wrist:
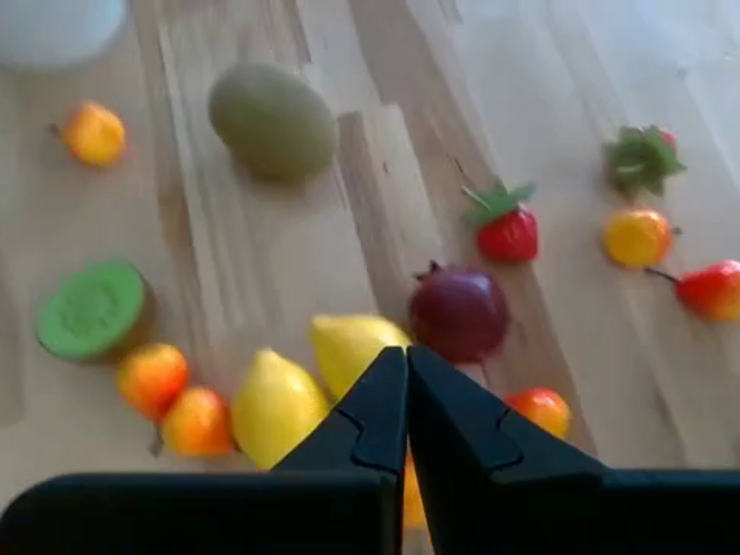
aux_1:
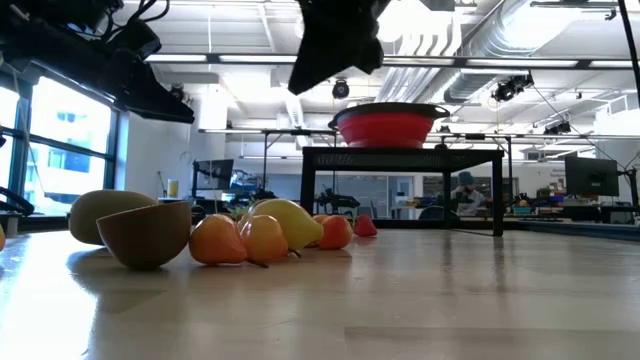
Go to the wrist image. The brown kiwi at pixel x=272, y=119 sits 25 cm from the camera.
